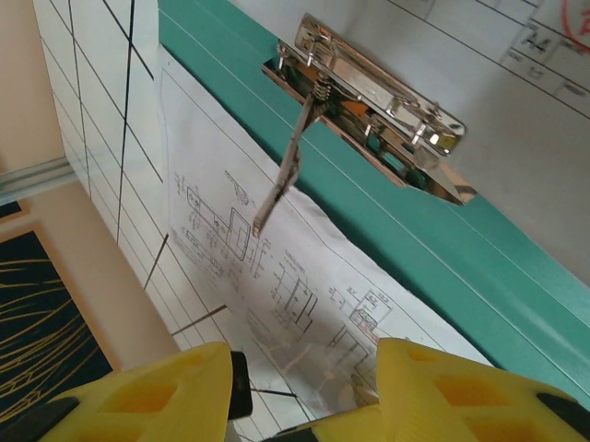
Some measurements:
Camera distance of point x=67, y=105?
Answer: 498 mm
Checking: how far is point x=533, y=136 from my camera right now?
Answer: 95 mm
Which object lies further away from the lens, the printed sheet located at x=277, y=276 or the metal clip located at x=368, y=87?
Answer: the printed sheet
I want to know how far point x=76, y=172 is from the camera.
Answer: 682 mm
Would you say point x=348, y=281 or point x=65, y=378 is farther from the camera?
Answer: point x=65, y=378
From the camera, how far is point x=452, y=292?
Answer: 139 mm
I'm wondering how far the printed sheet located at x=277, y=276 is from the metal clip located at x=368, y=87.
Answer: 147 mm
